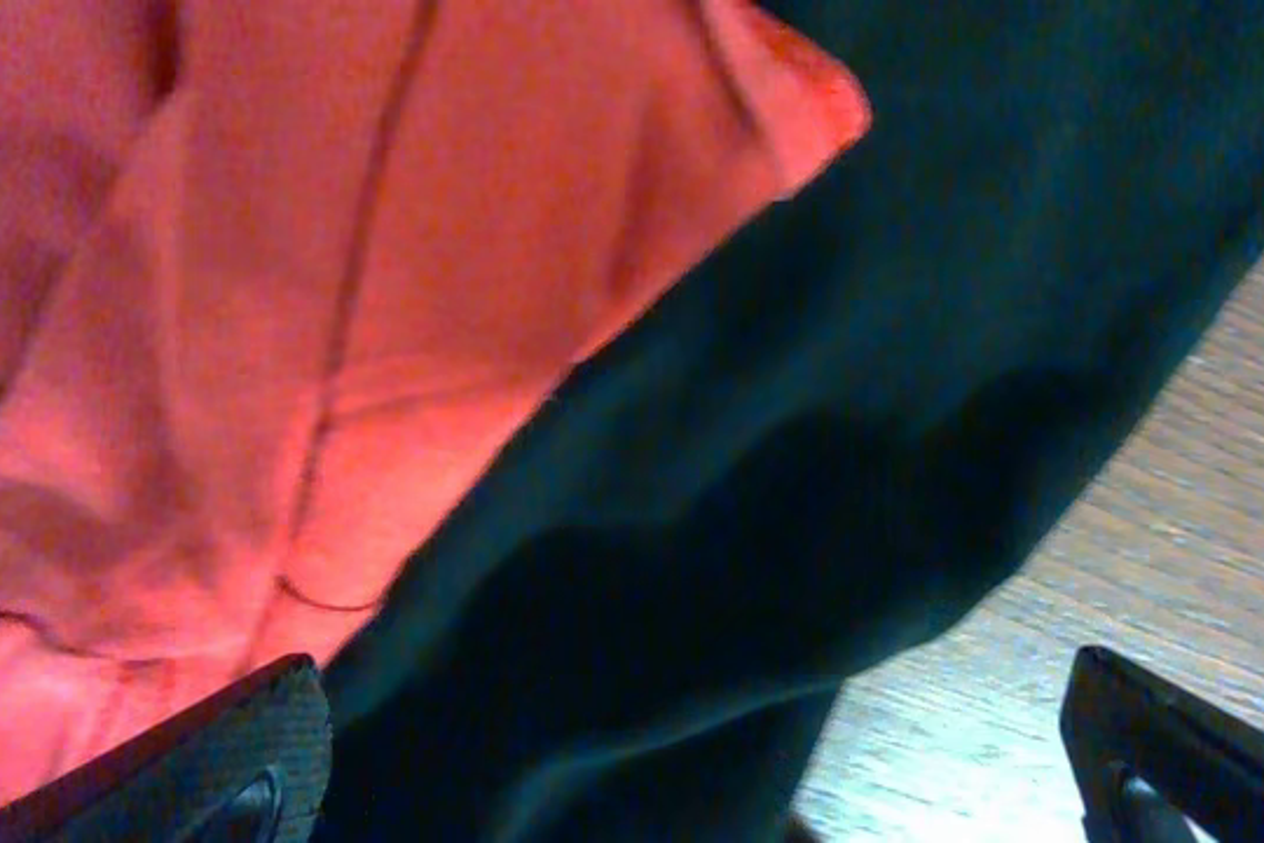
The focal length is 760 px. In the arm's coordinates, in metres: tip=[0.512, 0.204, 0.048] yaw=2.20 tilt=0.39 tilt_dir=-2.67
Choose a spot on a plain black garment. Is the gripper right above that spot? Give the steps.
Plain black garment: at (806, 464)
Going straight down, the gripper lands at: (683, 612)
Gap right in the image ≈ 0.022 m
Gap up in the image ≈ 0.024 m
Image right, in the arm's axes = (cos(yaw), sin(yaw)) = (cos(2.20), sin(2.20)) = (-0.589, 0.808)
Image up, in the arm's axes = (-sin(yaw), cos(yaw)) = (-0.808, -0.589)
Move = gap right × image right + gap up × image up = 0.022 × (-0.589, 0.808) + 0.024 × (-0.808, -0.589) = (-0.032, 0.004) m
Goal = tip + move = (0.512, 0.204) + (-0.032, 0.004) = (0.480, 0.208) m
Distance to move = √((-0.032)² + 0.004²) = 0.032 m
Lined up (within 0.02 m)? 0.032 ≥ 0.02, so no
